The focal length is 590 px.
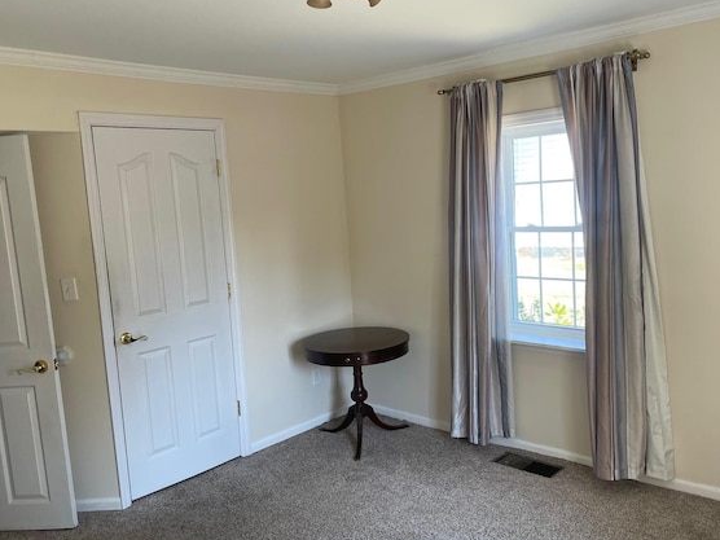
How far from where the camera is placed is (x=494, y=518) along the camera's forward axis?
9.58 ft

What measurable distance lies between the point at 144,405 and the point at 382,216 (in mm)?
1961

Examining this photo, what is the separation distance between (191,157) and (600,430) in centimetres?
275

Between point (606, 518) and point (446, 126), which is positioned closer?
point (606, 518)

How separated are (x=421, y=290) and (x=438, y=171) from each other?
81cm

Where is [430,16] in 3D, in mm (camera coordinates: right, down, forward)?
(319, -1144, 2656)

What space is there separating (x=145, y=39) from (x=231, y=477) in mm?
2467

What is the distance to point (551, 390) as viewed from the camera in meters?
3.48

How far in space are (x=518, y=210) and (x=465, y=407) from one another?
1.26m

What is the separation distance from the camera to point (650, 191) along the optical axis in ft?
9.67

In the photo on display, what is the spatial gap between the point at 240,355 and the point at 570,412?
6.73 ft

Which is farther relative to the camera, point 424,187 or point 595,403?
point 424,187

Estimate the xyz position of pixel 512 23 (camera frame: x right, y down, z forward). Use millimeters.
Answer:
(742, -1199, 2864)

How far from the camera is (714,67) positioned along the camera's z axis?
2.71m

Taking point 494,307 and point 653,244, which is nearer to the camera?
point 653,244

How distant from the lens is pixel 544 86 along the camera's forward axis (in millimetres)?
3271

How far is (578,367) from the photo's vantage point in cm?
335

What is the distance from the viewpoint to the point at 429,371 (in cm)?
408

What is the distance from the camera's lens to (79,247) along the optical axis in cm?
317

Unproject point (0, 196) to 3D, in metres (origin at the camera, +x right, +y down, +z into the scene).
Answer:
(-1.76, -0.36, 2.93)

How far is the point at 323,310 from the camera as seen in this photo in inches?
169
